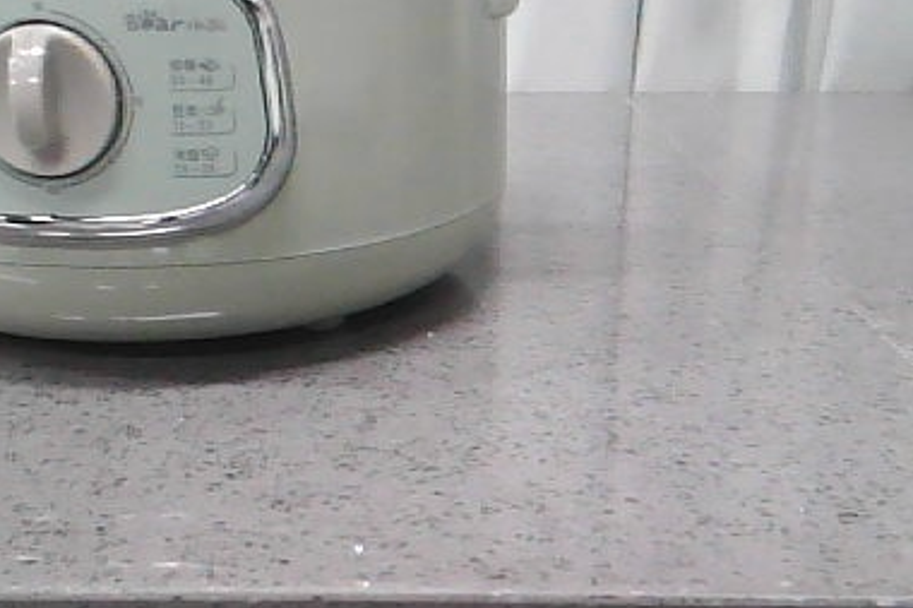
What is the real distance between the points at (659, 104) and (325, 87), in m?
0.56
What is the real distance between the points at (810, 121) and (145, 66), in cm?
67.6
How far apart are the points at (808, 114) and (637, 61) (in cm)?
13.7
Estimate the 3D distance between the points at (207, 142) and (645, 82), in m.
0.59
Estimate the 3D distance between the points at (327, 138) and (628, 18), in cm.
55.3
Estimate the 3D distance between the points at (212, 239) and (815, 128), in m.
0.65
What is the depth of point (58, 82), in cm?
30.4
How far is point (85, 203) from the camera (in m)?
0.32
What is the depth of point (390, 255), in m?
0.36
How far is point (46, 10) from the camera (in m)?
0.30
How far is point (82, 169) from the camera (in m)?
0.31
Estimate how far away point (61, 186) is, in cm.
31.4
